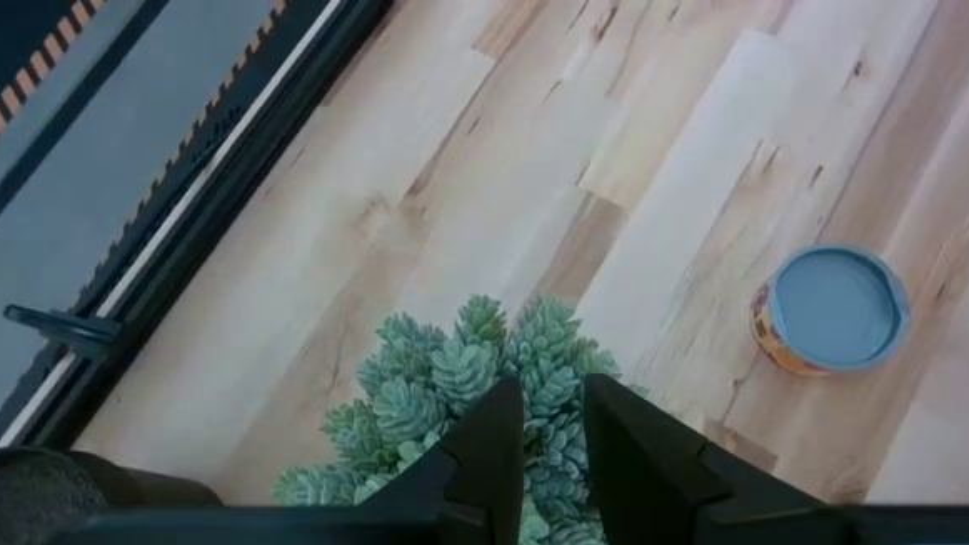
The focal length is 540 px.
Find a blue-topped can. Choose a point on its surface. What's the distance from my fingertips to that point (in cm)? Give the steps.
Where the fingertips would meet: at (552, 400), depth ~ 11.0 cm
Blue-topped can: at (833, 300), depth ~ 27.2 cm
Ahead = object depth - fingertip depth = 27.2 - 11.0 = 16.2 cm
Right of the fingertips ~ 15.8 cm
Down from the fingertips ~ -2.2 cm
Straight-line distance = sqrt(ahead**2 + right**2 + down**2) = sqrt(16.2**2 + 15.8**2 + (-2.2)**2) = 22.7 cm
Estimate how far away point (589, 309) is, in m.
0.314
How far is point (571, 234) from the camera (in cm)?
32.8
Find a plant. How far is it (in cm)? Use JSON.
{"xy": [432, 369], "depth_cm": 18.2}
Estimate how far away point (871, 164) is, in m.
0.314
